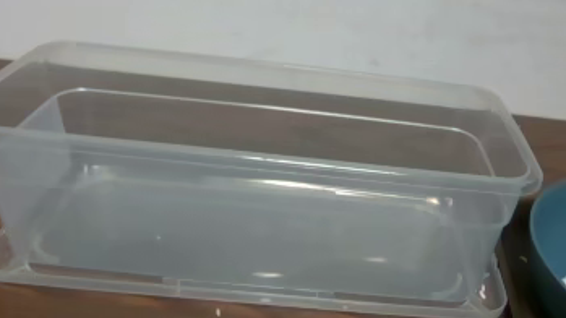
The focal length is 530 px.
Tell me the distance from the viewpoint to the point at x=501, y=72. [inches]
The camera is 22.6 inches from the point at x=501, y=72.
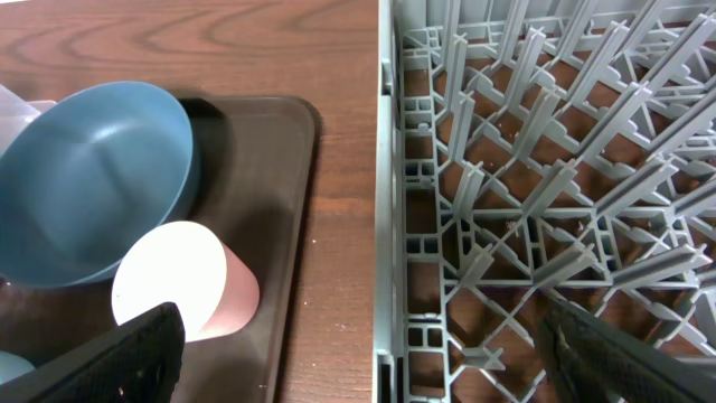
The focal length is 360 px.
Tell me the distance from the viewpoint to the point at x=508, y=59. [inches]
The camera is 13.5 inches from the point at x=508, y=59.
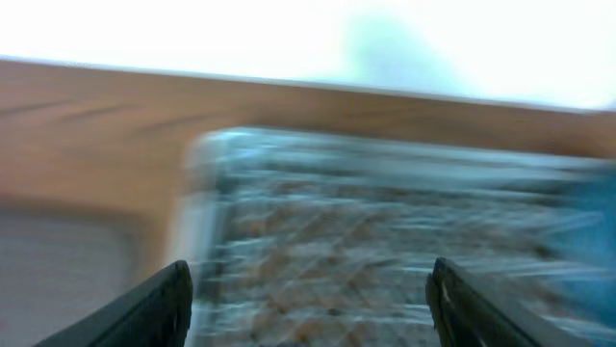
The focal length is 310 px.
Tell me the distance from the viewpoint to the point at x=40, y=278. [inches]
The camera is 13.8 inches from the point at x=40, y=278.
